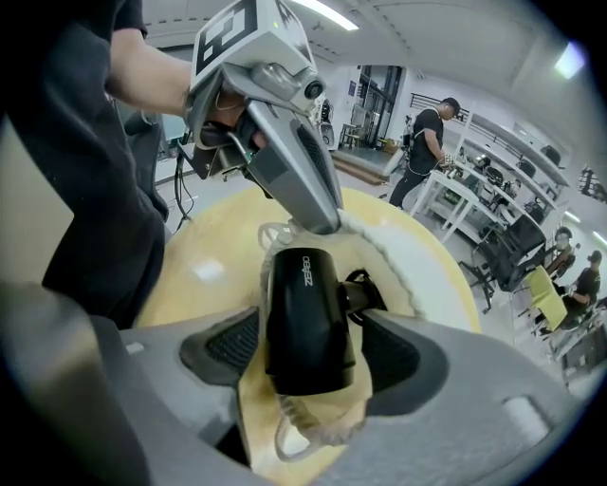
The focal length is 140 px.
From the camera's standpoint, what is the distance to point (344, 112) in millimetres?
3524

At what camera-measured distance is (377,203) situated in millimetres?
403

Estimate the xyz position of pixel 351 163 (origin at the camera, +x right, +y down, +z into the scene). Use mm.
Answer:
(1094, -1837, 3178)

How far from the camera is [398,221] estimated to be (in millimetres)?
355

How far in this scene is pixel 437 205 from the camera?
2045mm

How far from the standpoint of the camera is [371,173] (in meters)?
2.92

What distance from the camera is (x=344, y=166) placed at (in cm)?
312.7

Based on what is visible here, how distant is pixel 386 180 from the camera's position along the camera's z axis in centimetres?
288.3

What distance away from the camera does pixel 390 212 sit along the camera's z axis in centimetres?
37.8

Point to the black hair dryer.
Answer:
(305, 314)
